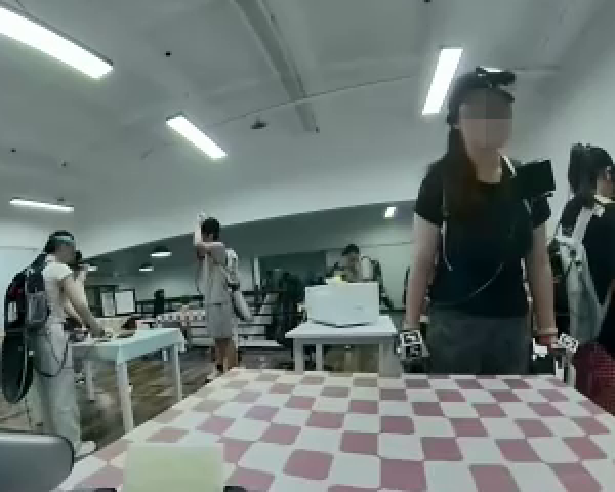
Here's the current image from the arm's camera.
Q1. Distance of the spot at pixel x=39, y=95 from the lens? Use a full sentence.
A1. From the viewpoint of this photo, the spot at pixel x=39, y=95 is 8.9 ft away.

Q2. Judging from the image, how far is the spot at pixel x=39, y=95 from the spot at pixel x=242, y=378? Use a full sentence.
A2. The 3D distance between the spot at pixel x=39, y=95 and the spot at pixel x=242, y=378 comes to 13.0 ft.

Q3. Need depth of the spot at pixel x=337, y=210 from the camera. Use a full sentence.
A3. The camera's distance to the spot at pixel x=337, y=210 comes out to 16.4 ft.

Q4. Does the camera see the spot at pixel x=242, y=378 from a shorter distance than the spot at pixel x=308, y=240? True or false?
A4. True.

